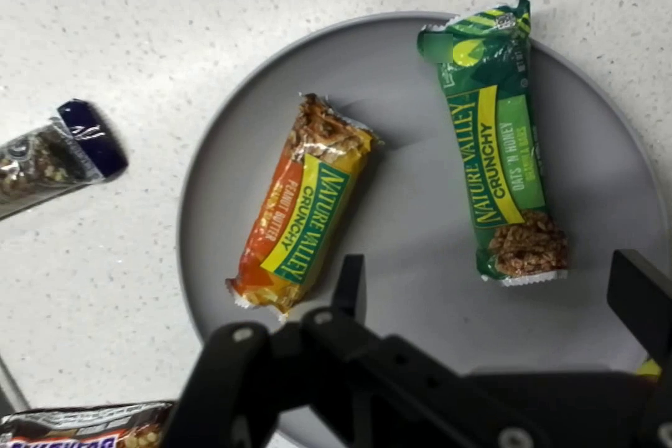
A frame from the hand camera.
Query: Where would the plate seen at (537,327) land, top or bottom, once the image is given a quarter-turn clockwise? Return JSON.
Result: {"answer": "bottom"}
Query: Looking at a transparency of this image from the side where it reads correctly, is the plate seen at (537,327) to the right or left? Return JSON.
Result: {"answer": "right"}
